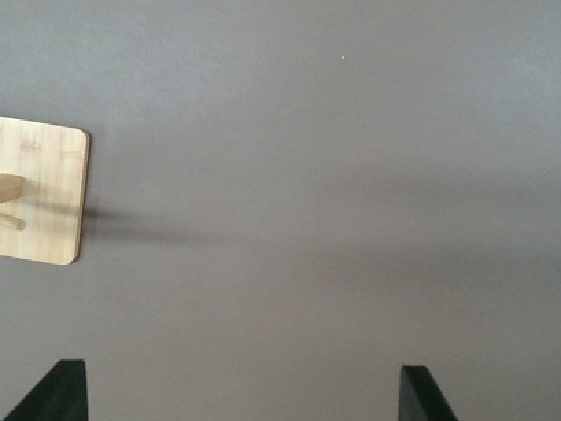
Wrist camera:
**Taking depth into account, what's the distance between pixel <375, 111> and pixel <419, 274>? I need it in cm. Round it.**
20 cm.

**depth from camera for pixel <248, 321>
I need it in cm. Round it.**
64 cm.

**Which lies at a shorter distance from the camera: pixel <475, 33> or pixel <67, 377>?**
Pixel <67, 377>.

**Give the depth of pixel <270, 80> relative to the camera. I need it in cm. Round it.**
59 cm.

